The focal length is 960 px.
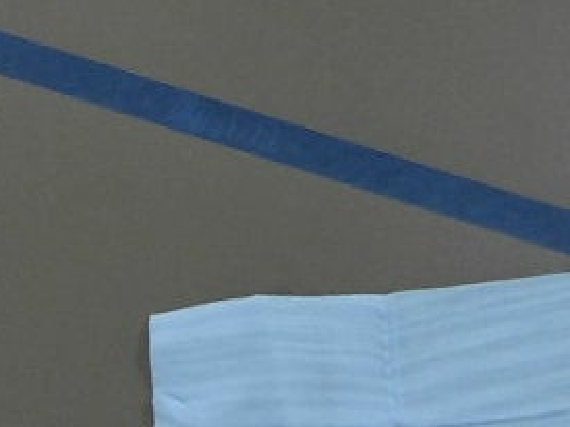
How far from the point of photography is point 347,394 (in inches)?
7.44

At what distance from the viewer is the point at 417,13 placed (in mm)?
221

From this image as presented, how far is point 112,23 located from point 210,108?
1.17 inches

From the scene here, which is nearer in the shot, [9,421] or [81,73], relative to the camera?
[9,421]

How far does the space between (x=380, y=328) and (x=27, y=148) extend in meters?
0.081

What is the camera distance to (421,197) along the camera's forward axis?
206 mm

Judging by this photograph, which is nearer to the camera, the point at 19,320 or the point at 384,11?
the point at 19,320

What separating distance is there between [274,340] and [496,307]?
4.5 cm

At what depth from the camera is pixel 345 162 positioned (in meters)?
0.206

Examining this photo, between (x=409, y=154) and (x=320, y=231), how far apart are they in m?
0.026

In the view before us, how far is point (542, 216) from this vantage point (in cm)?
20.9

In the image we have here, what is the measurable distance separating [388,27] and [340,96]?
2.1cm

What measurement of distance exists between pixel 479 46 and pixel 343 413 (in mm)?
88

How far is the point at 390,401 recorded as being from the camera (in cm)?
19.0

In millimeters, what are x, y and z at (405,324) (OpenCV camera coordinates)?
(23, 22, 196)

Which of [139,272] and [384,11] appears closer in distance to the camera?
[139,272]

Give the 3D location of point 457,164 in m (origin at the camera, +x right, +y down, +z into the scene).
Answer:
(0.036, -0.011, 0.210)

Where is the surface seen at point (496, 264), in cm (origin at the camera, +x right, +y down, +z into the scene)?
(4.3, 1.0, 20.4)

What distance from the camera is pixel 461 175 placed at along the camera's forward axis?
0.209 meters

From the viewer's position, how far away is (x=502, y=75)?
0.219 metres

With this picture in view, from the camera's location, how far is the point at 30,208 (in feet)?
0.635
